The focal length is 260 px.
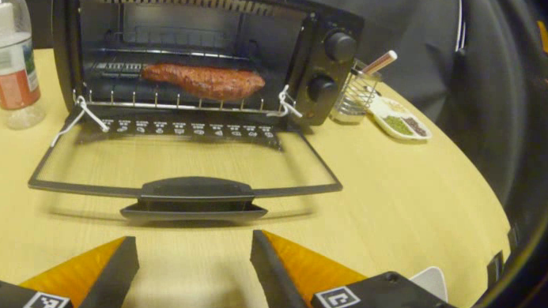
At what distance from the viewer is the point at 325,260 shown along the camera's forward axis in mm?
119

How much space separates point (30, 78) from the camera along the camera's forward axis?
0.586 ft

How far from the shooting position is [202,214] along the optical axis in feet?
0.610

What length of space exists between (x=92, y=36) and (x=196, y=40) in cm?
24.7

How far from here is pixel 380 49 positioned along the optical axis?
2.551 ft

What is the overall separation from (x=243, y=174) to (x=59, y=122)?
25.0 centimetres

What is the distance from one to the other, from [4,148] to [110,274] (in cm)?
25.9

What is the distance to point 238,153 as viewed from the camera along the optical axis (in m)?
0.295

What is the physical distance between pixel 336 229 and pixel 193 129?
0.656ft

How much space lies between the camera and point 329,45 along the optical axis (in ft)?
0.883

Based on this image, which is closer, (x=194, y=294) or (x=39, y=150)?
(x=194, y=294)

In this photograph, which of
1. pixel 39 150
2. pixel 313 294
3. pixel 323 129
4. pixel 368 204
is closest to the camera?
pixel 313 294

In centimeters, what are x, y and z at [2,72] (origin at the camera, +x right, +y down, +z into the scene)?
(-28.3, -9.7, 13.8)

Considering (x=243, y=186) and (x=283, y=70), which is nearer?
(x=243, y=186)

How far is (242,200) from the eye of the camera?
0.643 ft

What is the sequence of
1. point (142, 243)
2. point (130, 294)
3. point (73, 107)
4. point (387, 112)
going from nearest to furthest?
point (130, 294) < point (142, 243) < point (73, 107) < point (387, 112)

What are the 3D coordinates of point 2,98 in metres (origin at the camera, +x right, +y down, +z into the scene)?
(-0.306, -0.067, 0.157)

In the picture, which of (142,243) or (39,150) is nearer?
(142,243)

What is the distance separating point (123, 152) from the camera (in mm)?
239

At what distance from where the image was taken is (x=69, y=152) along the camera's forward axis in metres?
0.208

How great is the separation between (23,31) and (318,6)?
336 millimetres

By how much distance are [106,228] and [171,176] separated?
8.9 cm

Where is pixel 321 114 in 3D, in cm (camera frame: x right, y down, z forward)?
(6.9, -6.1, 35.0)
